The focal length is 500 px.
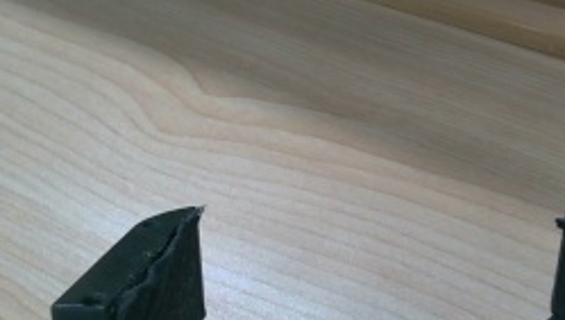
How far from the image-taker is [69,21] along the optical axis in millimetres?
249

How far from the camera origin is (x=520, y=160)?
0.171 m

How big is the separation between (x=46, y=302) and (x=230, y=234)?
0.197ft

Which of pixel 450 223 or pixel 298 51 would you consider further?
pixel 298 51

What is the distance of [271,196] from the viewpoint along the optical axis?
0.174 meters

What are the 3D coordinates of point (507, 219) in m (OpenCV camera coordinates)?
(0.075, 0.020, 0.157)

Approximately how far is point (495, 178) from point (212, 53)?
13.1cm

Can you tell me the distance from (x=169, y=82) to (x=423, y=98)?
0.105 meters

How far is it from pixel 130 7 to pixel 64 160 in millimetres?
92

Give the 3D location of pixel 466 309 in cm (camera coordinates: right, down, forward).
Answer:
(5.5, 4.5, 14.0)

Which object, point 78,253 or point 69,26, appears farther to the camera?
point 69,26

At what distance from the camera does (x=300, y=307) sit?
14.7 cm

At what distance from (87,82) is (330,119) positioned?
10.5 centimetres

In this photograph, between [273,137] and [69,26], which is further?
[69,26]

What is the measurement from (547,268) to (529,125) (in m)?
0.060

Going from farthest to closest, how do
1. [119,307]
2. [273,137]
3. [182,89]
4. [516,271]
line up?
[182,89]
[273,137]
[516,271]
[119,307]

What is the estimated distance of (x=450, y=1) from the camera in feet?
0.715

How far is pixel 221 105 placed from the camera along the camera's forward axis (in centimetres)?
20.4

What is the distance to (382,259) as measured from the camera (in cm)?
15.4

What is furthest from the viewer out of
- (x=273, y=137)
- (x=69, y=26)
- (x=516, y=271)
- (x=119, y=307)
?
(x=69, y=26)

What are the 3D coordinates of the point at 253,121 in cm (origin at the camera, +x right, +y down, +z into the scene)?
(-1.1, -1.5, 19.7)

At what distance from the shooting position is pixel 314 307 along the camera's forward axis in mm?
147

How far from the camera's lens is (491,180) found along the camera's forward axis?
16.7 centimetres
